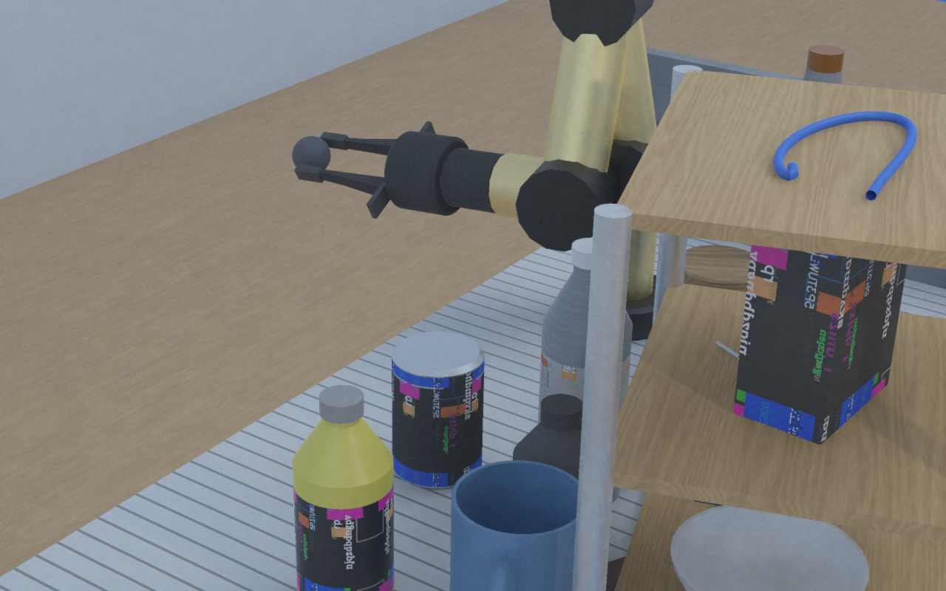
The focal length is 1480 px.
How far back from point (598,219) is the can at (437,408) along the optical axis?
34.1 cm
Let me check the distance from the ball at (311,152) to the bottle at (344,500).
59.3 cm
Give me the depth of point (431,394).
115.4 cm
